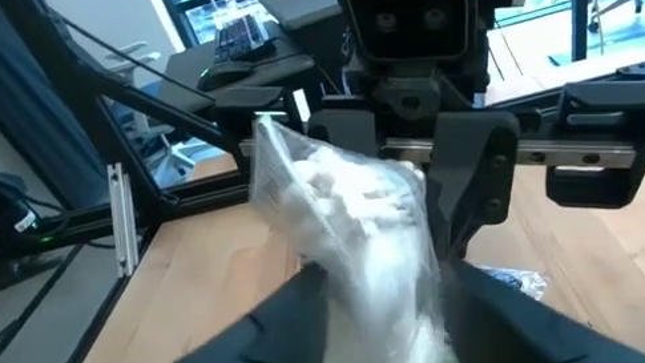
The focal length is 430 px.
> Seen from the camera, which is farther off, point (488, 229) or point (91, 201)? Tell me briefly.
That would be point (91, 201).
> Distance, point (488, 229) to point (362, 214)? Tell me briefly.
Looks like 362 millimetres.
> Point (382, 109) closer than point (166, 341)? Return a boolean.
True
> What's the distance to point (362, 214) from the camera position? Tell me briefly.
Looks like 105 millimetres.
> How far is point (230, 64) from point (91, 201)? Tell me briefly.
Just about 2333 millimetres.
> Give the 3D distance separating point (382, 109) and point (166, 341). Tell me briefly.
They're about 366 millimetres apart.
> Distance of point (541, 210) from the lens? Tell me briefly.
Roughly 424 millimetres.
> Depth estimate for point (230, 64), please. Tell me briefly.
955 millimetres, roughly.
